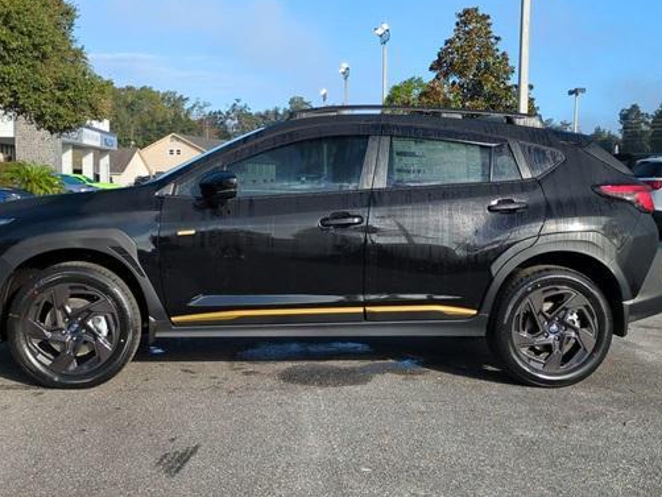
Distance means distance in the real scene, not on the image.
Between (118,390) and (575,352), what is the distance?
3119 mm

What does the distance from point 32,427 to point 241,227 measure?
1765mm

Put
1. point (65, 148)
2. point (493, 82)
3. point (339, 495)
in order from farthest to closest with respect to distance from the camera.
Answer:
point (65, 148) → point (493, 82) → point (339, 495)

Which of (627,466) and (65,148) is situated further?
(65,148)

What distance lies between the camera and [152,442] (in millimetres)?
3908

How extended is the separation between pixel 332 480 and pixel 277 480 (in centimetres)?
27

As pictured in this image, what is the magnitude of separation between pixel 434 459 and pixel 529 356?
1.53 metres

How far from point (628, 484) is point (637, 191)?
2.29 metres

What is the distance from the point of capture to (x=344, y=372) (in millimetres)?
5270

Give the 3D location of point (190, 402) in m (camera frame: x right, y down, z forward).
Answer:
(-0.89, 0.98, 4.54)

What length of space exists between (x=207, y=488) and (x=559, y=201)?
3045mm

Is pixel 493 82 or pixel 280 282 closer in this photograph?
pixel 280 282

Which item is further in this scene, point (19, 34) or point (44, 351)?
point (19, 34)

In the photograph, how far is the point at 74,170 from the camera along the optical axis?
192 feet

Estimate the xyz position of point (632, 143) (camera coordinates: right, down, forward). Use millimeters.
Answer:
(31191, -10930, 76525)

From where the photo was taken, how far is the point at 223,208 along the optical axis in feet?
15.7

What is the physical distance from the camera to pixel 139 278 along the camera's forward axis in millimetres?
4732

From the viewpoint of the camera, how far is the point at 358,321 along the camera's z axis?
490 centimetres

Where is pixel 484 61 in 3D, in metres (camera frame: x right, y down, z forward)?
(4.18, -5.10, 19.96)

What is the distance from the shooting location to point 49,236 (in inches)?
183

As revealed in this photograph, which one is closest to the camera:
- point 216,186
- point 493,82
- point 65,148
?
point 216,186

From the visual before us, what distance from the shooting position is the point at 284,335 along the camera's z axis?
490 centimetres

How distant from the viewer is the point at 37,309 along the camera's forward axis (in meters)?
4.69
